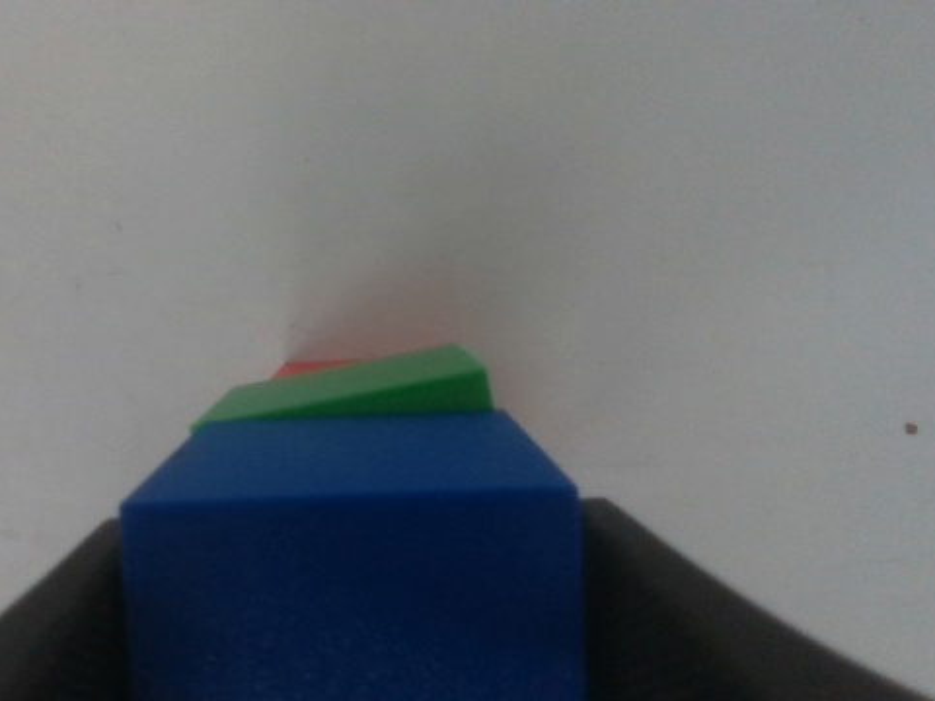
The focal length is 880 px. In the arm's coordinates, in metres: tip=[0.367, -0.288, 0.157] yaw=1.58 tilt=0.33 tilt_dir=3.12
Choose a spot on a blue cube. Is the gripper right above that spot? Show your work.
Blue cube: at (351, 553)
Where the gripper would land: (377, 566)
Offset right in the image ≈ -0.003 m
Offset up in the image ≈ 0.007 m
Image right, in the arm's axes = (cos(yaw), sin(yaw)) = (cos(1.58), sin(1.58)) = (-0.009, 1.000)
Image up, in the arm's axes = (-sin(yaw), cos(yaw)) = (-1.000, -0.009)
Move = offset right × image right + offset up × image up = -0.003 × (-0.009, 1.000) + 0.007 × (-1.000, -0.009) = (-0.007, -0.003) m
Target = tip + move = (0.367, -0.288) + (-0.007, -0.003) = (0.360, -0.291) m
Length of the move = √((-0.007)² + (-0.003)²) = 0.008 m
Lined up (within 0.02 m)? 0.008 < 0.02, so yes
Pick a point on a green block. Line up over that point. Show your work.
Green block: at (429, 380)
Where the gripper would land: (377, 566)
Offset right in the image ≈ 0.013 m
Offset up in the image ≈ 0.019 m
Image right, in the arm's axes = (cos(yaw), sin(yaw)) = (cos(1.58), sin(1.58)) = (-0.009, 1.000)
Image up, in the arm's axes = (-sin(yaw), cos(yaw)) = (-1.000, -0.009)
Move = offset right × image right + offset up × image up = 0.013 × (-0.009, 1.000) + 0.019 × (-1.000, -0.009) = (-0.019, 0.013) m
Target = tip + move = (0.367, -0.288) + (-0.019, 0.013) = (0.348, -0.275) m
Length of the move = √((-0.019)² + 0.013²) = 0.023 m
Already lined up (within 0.02 m)? 0.023 ≥ 0.02, so no
